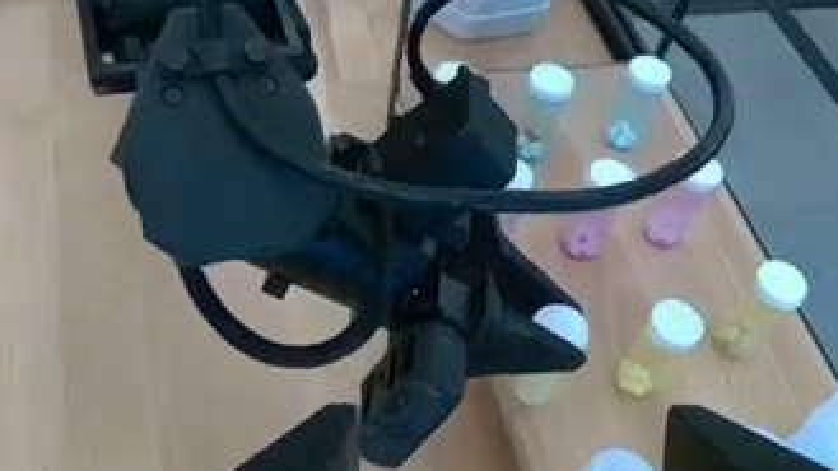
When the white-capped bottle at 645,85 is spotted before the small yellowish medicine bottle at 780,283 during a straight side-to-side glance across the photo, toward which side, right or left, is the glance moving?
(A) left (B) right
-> (B) right
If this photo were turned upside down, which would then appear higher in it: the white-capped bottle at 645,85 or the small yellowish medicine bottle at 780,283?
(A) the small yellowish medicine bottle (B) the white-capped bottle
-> (A) the small yellowish medicine bottle
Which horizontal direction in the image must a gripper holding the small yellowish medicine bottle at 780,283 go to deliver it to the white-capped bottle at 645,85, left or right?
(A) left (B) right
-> (A) left
